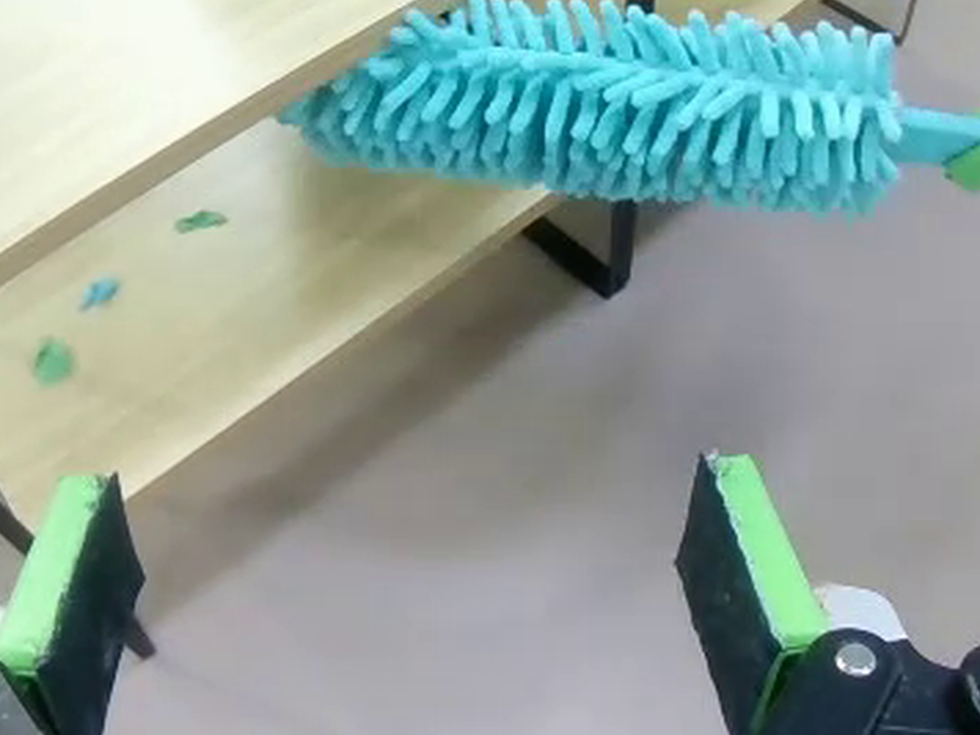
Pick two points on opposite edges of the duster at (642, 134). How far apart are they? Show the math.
Real size ≈ 7.7 cm
Endpoints: (636, 199), (655, 18)
Size in pixels = sqrt((655 - 636)^2 + (199 - 18)^2) = 182 px
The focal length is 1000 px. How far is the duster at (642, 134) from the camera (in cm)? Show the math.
Depth = focal length * real size / size in pixels = 1000 * 7.7 / 182 = 42.3 cm
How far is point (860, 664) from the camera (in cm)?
9.3
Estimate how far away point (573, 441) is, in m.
0.640
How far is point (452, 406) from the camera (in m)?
0.665
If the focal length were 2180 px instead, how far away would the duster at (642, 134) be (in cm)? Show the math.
Depth = focal length * real size / size in pixels = 2180 * 7.7 / 182 = 92.2 cm
